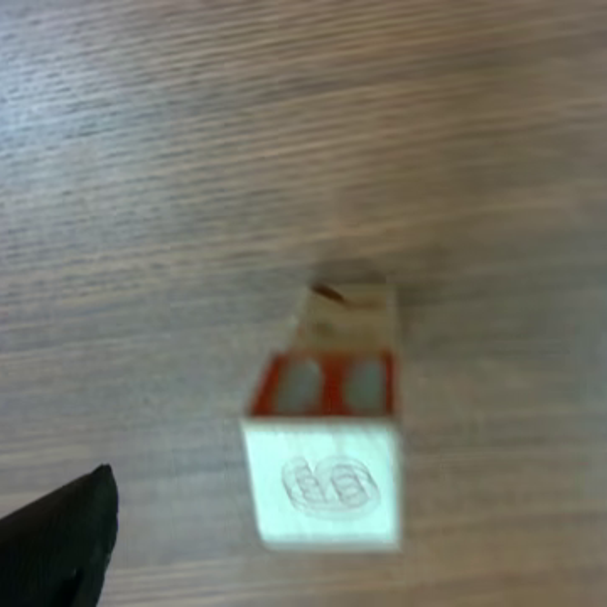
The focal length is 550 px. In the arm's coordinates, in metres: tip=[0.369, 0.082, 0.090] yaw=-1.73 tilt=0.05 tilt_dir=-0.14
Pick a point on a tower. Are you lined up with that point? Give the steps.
Tower: at (327, 429)
Going straight down, the gripper lands at: (380, 461)
Gap right in the picture ≈ -0.010 m
Gap up in the picture ≈ 0.006 m
Picture right, in the arm's axes = (cos(yaw), sin(yaw)) = (cos(-1.73), sin(-1.73)) = (-0.159, -0.987)
Picture up, in the arm's axes = (-sin(yaw), cos(yaw)) = (0.987, -0.159)
Move = gap right · picture right + gap up · picture up = -0.010 · (-0.159, -0.987) + 0.006 · (0.987, -0.159) = (0.008, 0.009) m
New position = tip + move = (0.369, 0.082) + (0.008, 0.009) = (0.377, 0.091) m
Length of the move = √(0.008² + 0.009²) = 0.012 m
Lined up (within 0.02 m)? 0.012 < 0.02, so yes
